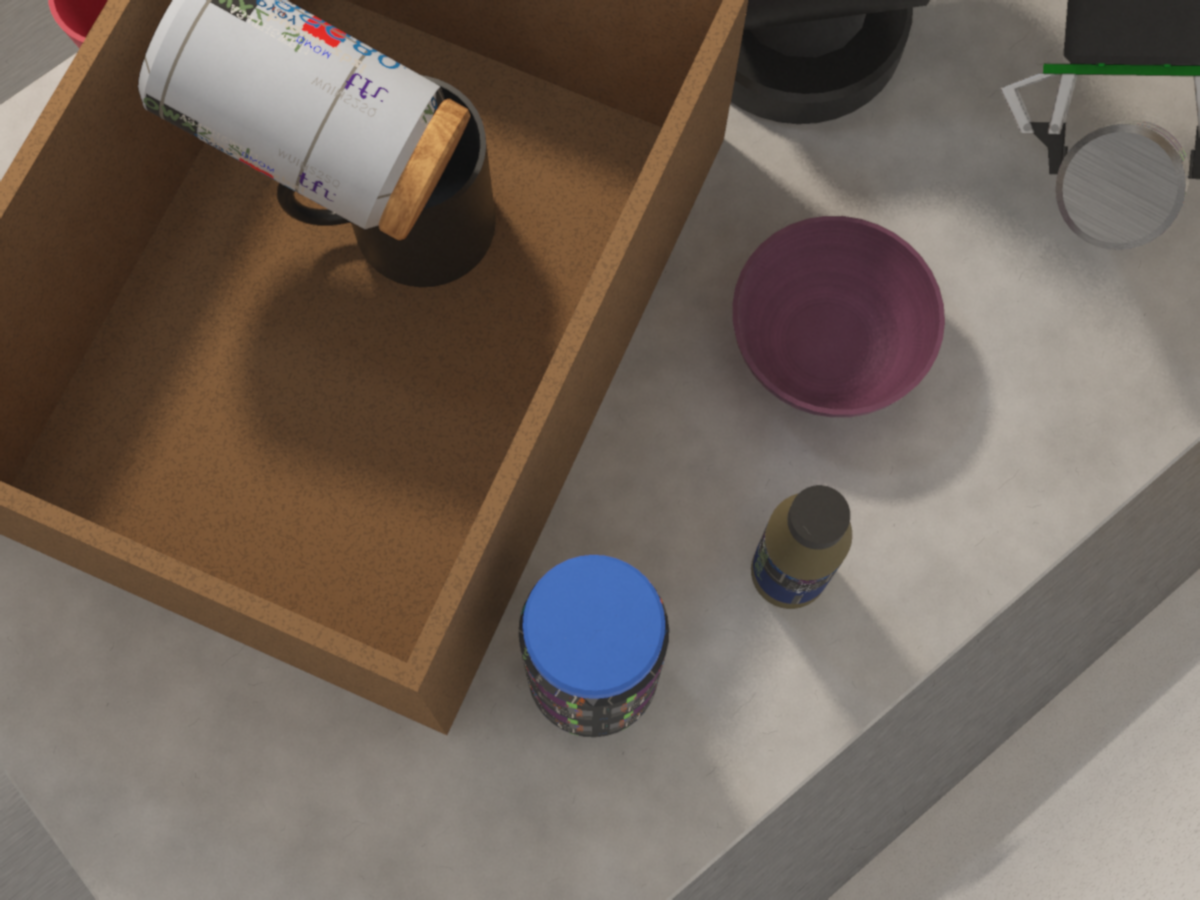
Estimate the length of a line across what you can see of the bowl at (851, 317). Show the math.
Real size ≈ 11.9 cm
Opposite edges: (733, 317), (944, 317)
Apparent size = 944 − 733 = 211 px
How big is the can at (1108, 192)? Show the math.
Real size ≈ 6.9 cm
Opposite edges: (1062, 216), (1185, 154)
Apparent size = √((1185 − 1062)² + (216 − 154)²) = 138 px
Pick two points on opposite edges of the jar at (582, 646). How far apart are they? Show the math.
Real size ≈ 6.9 cm
Opposite edges: (520, 646), (667, 646)
Apparent size = 667 − 520 = 147 px
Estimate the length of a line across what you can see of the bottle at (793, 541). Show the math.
Real size ≈ 4.2 cm
Opposite edges: (766, 528), (840, 565)
Apparent size = √((840 − 766)² + (565 − 528)²) = 83 px
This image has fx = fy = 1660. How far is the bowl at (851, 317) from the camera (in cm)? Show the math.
Depth = focal length × real size / apparent size = 1660 × 11.9 / 211 = 93.6 cm
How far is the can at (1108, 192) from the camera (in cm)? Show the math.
Depth = focal length × real size / apparent size = 1660 × 6.9 / 138 = 83.0 cm
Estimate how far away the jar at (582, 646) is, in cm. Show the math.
Depth = focal length × real size / apparent size = 1660 × 6.9 / 147 = 77.9 cm
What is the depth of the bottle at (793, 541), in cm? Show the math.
Depth = focal length × real size / apparent size = 1660 × 4.2 / 83 = 84.0 cm
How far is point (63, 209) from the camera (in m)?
0.88
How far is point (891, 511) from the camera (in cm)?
96.0
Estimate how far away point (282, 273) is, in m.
1.00
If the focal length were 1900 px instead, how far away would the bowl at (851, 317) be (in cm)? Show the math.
Depth = focal length × real size / apparent size = 1900 × 11.9 / 211 = 107.2 cm
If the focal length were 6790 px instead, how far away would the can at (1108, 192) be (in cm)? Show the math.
Depth = focal length × real size / apparent size = 6790 × 6.9 / 138 = 339.5 cm
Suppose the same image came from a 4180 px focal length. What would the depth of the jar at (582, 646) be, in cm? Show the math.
Depth = focal length × real size / apparent size = 4180 × 6.9 / 147 = 196.2 cm
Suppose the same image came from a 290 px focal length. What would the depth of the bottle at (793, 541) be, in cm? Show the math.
Depth = focal length × real size / apparent size = 290 × 4.2 / 83 = 14.7 cm
